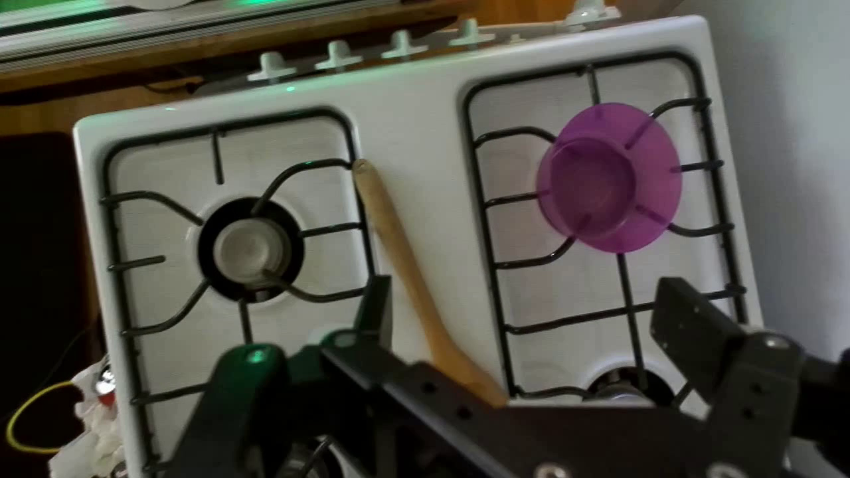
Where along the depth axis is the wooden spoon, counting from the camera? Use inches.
~17.2 inches.
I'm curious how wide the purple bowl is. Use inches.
~4.7 inches.
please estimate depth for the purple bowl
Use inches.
~17.5 inches.
